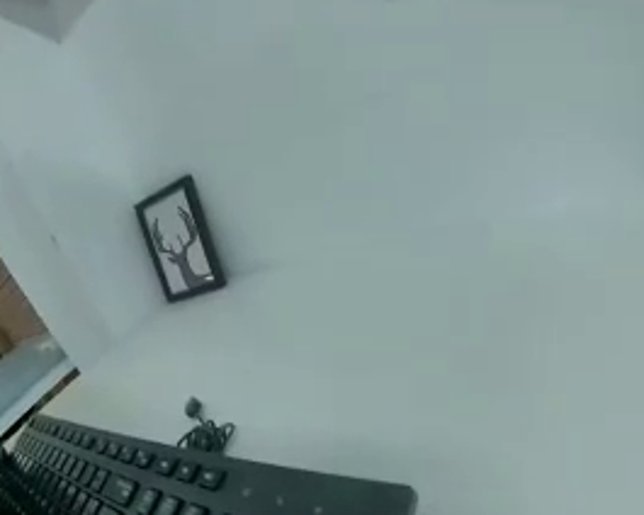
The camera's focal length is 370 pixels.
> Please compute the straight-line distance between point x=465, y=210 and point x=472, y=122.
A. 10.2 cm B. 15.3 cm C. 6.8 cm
A
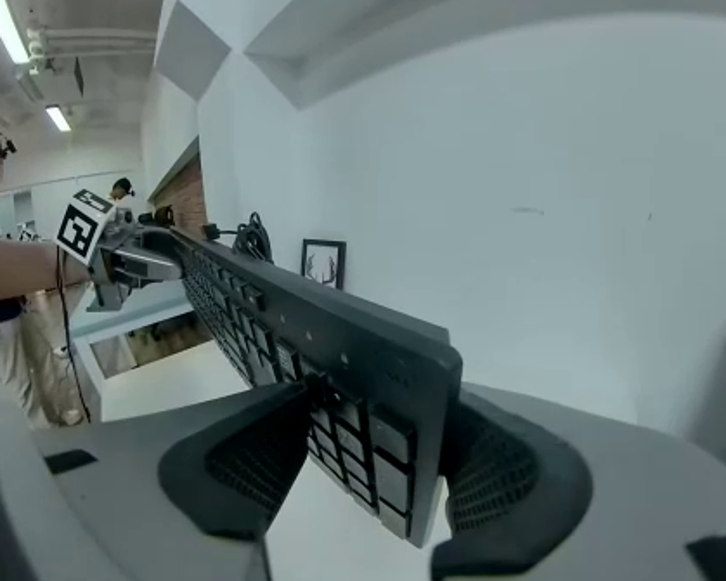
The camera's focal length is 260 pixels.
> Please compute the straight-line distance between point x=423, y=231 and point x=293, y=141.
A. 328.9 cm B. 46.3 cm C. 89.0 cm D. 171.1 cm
B
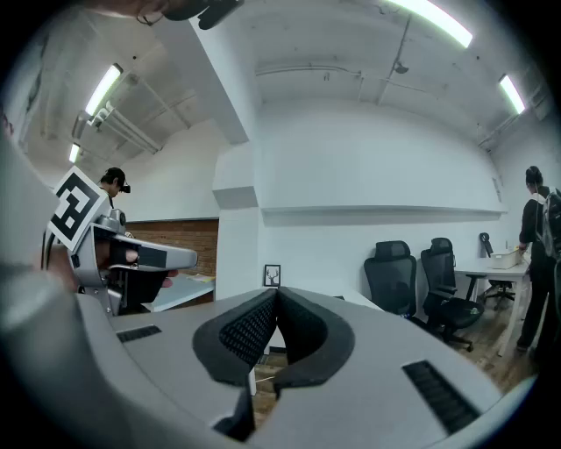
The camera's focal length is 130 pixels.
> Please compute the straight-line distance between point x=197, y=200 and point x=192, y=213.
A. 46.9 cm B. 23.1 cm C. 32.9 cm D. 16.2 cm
D
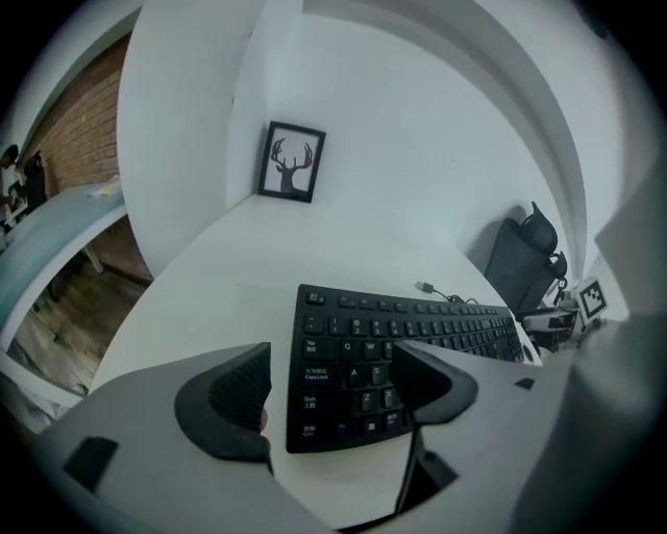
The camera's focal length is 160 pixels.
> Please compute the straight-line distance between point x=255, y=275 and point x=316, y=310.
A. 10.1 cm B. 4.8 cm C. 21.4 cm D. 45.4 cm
A
